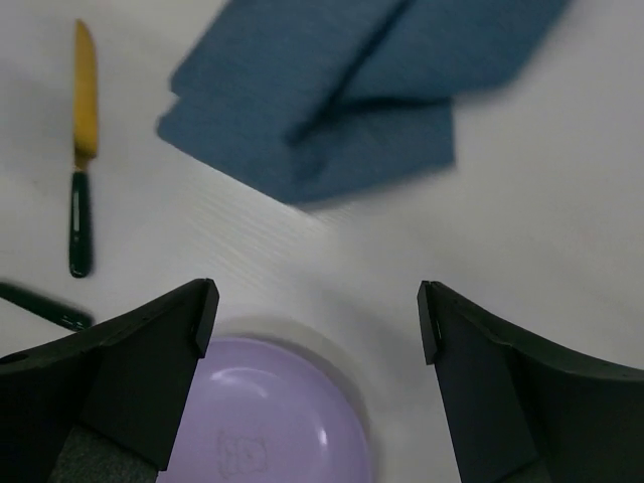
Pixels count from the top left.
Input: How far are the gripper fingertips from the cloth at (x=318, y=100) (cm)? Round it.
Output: 13cm
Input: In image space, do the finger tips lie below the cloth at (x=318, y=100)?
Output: yes
